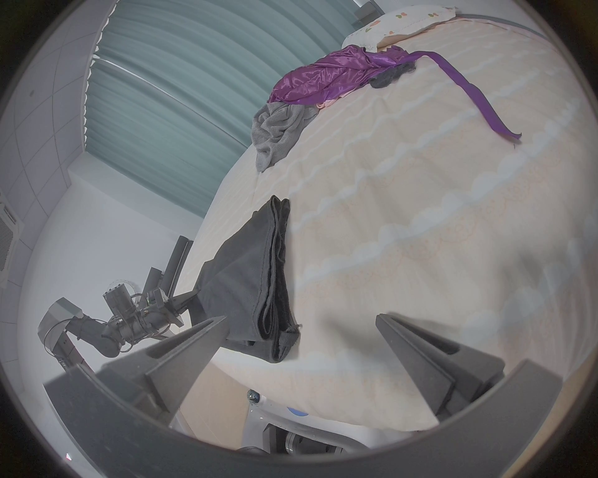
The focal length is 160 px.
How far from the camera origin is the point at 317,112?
360 mm

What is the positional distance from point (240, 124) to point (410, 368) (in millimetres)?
1877

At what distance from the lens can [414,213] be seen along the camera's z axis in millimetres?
103

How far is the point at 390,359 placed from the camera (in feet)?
0.248

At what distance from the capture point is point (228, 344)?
0.196 meters

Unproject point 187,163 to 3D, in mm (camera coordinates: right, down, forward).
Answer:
(-1399, -952, 1658)

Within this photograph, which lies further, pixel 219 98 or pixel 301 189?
pixel 219 98

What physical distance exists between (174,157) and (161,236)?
1193mm

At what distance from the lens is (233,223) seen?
0.432 meters

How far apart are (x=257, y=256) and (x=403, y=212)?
0.169 m

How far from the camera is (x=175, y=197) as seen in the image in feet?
6.870

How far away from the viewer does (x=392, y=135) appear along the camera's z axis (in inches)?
5.78

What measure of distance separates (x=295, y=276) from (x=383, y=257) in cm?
9.1

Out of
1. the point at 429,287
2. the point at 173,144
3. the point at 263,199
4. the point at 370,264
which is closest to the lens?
the point at 429,287

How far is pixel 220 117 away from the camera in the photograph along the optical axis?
4.150 feet

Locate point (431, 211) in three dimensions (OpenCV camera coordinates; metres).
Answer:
(0.094, -0.020, 0.093)

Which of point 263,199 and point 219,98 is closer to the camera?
point 263,199

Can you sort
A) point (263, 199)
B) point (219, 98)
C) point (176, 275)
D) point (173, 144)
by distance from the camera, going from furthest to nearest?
point (176, 275), point (173, 144), point (219, 98), point (263, 199)

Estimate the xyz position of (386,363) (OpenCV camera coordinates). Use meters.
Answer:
(0.054, 0.076, 0.076)

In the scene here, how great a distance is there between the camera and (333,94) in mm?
314

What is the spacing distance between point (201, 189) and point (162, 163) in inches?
25.88

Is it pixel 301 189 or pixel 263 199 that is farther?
pixel 263 199

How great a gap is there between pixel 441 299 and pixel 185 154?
232.6 cm
